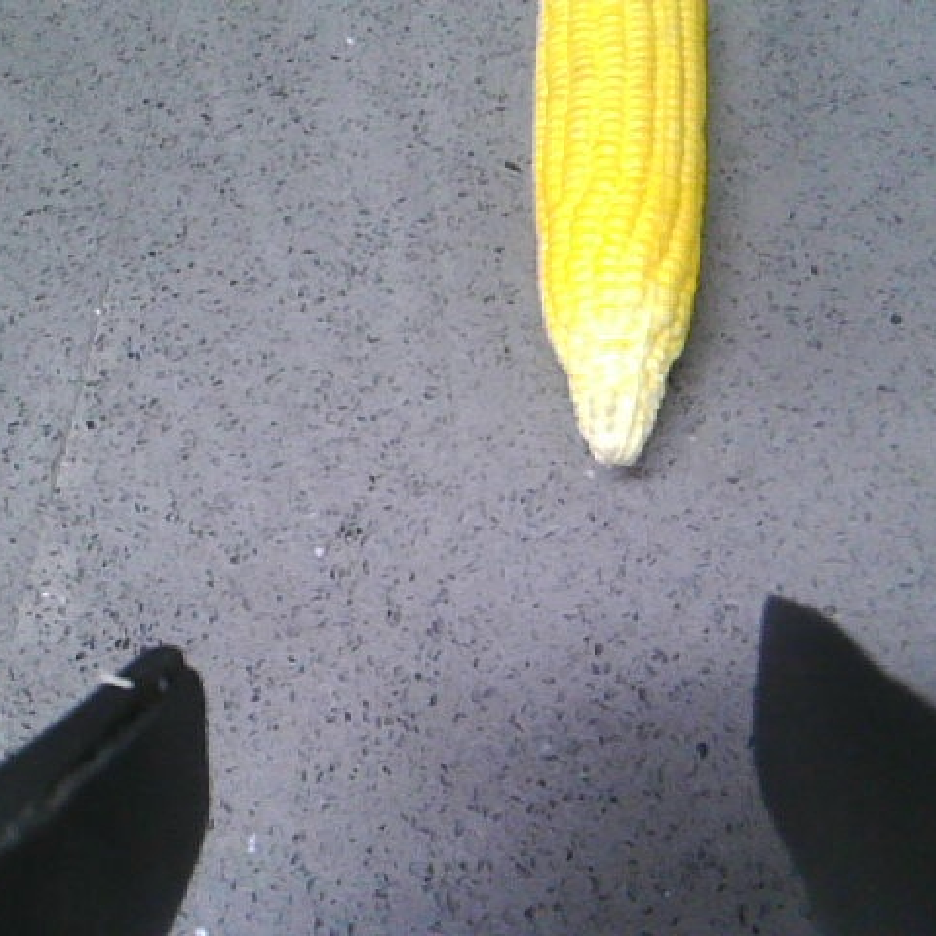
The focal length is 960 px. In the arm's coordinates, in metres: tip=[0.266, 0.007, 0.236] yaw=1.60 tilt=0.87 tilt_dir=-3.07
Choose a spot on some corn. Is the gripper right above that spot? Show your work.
Corn: pixel (619, 69)
Spot straight below the gripper: (521, 841)
Gap right in the image ≈ 0.036 m
Gap up in the image ≈ 0.195 m
Image right, in the arm's axes = (cos(yaw), sin(yaw)) = (cos(1.60), sin(1.60)) = (-0.029, 1.000)
Image up, in the arm's axes = (-sin(yaw), cos(yaw)) = (-1.000, -0.029)
Move = gap right · image right + gap up · image up = 0.036 · (-0.029, 1.000) + 0.195 · (-1.000, -0.029) = (-0.196, 0.030) m
Goal = tip + move = (0.266, 0.007) + (-0.196, 0.030) = (0.070, 0.037) m
Length of the move = √((-0.196)² + 0.030²) = 0.198 m
Lined up (within 0.02 m)? 0.198 ≥ 0.02, so no
